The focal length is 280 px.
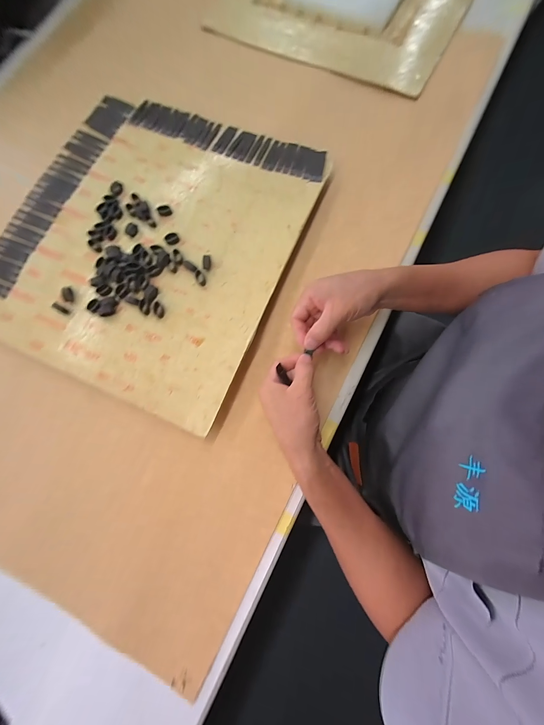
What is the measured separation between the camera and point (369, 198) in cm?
44.2

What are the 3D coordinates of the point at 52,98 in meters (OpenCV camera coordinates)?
(-0.428, -0.514, 0.535)

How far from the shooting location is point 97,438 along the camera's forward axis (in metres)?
0.36

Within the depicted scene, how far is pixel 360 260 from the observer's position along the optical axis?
41.5cm

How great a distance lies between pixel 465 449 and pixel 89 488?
41.8cm

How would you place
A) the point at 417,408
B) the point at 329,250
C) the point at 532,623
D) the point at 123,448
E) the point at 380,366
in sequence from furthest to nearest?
the point at 380,366 → the point at 329,250 → the point at 123,448 → the point at 417,408 → the point at 532,623

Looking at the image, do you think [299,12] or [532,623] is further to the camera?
[299,12]

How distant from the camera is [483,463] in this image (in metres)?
0.20

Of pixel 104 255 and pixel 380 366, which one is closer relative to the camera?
pixel 104 255

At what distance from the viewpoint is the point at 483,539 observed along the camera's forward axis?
178mm

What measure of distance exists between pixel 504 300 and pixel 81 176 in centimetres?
59.5

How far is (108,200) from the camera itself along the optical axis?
414 mm

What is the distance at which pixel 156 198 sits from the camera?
421 mm

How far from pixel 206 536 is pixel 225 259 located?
36.3 centimetres

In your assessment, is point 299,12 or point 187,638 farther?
point 299,12

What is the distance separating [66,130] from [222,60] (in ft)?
1.12

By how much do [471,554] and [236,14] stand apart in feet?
2.94

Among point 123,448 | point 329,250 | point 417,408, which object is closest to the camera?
point 417,408

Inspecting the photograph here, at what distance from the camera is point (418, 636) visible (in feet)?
0.80

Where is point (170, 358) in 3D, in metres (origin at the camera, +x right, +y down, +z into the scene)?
(-0.134, -0.005, 0.362)

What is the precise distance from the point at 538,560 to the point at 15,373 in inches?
21.93

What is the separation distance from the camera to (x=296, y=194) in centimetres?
41.7

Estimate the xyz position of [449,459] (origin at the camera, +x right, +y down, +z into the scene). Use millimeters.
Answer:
(143, 78, 221)
